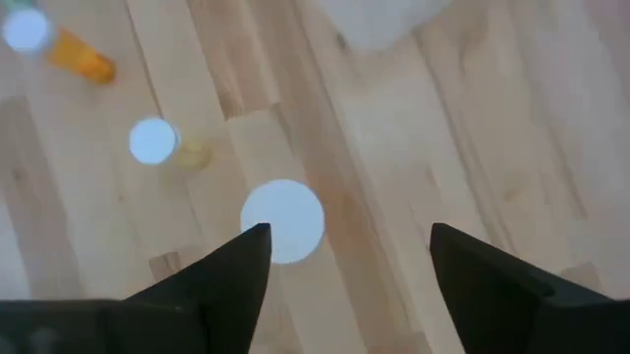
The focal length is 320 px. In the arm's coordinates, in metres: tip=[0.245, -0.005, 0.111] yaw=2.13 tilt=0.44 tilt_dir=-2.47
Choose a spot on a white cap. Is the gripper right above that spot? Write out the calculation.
White cap: pixel (283, 205)
Where the gripper would land: (339, 217)
Offset right in the image: about -0.031 m
Offset up in the image: about 0.010 m
Image right, in the arm's axes = (cos(yaw), sin(yaw)) = (cos(2.13), sin(2.13)) = (-0.531, 0.848)
Image up, in the arm's axes = (-sin(yaw), cos(yaw)) = (-0.848, -0.531)
Move = offset right * image right + offset up * image up = -0.031 * (-0.531, 0.848) + 0.010 * (-0.848, -0.531) = (0.008, -0.032) m
Goal = tip + move = (0.245, -0.005) + (0.008, -0.032) = (0.253, -0.037) m
Distance to move = sqrt(0.008^2 + (-0.032)^2) = 0.033 m
Lined up (within 0.02 m)? 0.033 >= 0.02, so no
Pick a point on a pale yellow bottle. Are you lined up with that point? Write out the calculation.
Pale yellow bottle: pixel (158, 146)
Where the gripper would land: (339, 217)
Offset right in the image: about -0.100 m
Offset up in the image: about 0.042 m
Image right, in the arm's axes = (cos(yaw), sin(yaw)) = (cos(2.13), sin(2.13)) = (-0.531, 0.848)
Image up, in the arm's axes = (-sin(yaw), cos(yaw)) = (-0.848, -0.531)
Move = offset right * image right + offset up * image up = -0.100 * (-0.531, 0.848) + 0.042 * (-0.848, -0.531) = (0.017, -0.107) m
Goal = tip + move = (0.245, -0.005) + (0.017, -0.107) = (0.262, -0.112) m
Distance to move = sqrt(0.017^2 + (-0.107)^2) = 0.108 m
Lined up (within 0.02 m)? 0.108 >= 0.02, so no
